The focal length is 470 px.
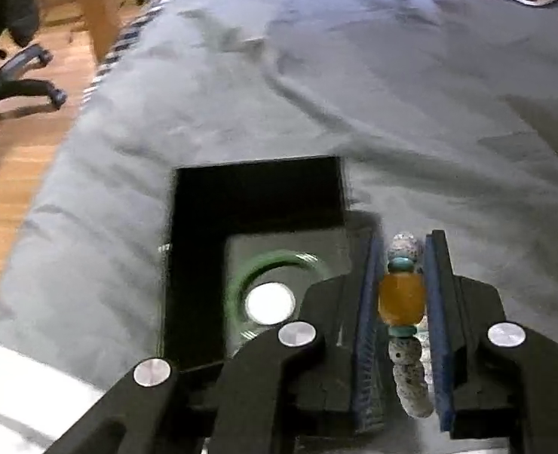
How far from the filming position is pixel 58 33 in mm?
1754

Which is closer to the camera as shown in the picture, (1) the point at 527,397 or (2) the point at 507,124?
(1) the point at 527,397

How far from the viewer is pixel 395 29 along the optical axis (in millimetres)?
440

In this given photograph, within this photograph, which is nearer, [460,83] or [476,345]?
[476,345]

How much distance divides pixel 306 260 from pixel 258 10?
0.236m

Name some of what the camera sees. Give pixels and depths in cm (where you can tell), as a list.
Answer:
- open black jewelry box (257, 200): 34.1 cm
- green bangle (271, 275)
- grey-blue duvet (482, 56): 40.6 cm
- beaded bracelet (403, 296)

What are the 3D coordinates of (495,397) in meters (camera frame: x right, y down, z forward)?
(0.033, 0.030, 0.068)

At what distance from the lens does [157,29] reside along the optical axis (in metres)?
0.406

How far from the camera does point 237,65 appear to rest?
0.396 meters

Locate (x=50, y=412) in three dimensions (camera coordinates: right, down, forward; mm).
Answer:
(-148, 119, 251)

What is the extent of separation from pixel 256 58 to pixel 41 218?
22.8cm

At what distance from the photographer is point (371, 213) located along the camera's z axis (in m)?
0.347

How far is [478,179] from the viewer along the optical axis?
1.066 feet

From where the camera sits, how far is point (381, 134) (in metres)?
0.348

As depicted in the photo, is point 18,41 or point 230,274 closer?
point 230,274

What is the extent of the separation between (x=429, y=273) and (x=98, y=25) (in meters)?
0.634

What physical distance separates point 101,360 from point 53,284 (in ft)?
0.211

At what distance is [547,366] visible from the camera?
6.6cm
